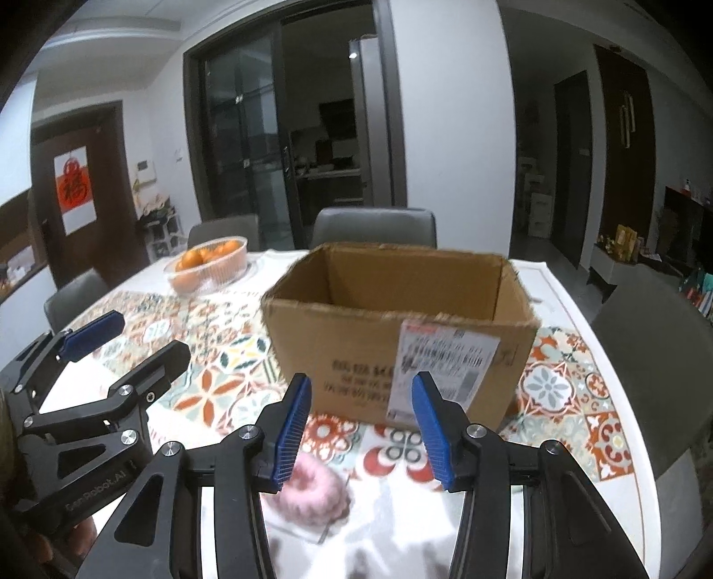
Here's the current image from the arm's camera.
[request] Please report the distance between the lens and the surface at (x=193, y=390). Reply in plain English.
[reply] The depth is 33.4 centimetres.
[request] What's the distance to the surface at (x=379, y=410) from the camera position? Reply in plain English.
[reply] The surface at (x=379, y=410) sits about 25.7 centimetres away.
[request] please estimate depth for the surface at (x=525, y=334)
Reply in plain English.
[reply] Roughly 16.9 centimetres.
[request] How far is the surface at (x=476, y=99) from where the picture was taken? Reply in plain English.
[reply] Roughly 97.8 centimetres from the viewpoint.
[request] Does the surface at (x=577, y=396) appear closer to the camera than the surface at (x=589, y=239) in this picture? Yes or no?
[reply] yes
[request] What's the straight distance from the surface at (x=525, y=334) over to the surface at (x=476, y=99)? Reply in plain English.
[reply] It comes to 140.0 centimetres.
